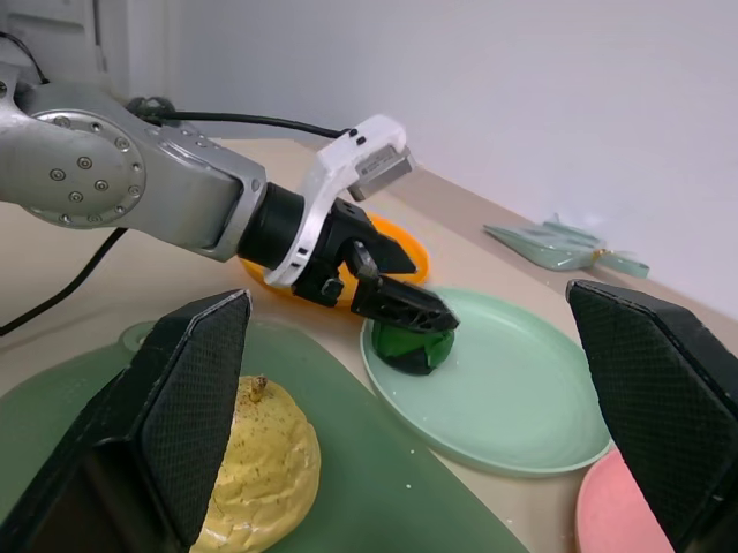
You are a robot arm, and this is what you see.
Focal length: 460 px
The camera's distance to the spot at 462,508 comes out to 248 millimetres.
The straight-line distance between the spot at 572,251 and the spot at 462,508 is 434 millimetres.
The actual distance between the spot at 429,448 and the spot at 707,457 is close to 236 millimetres.
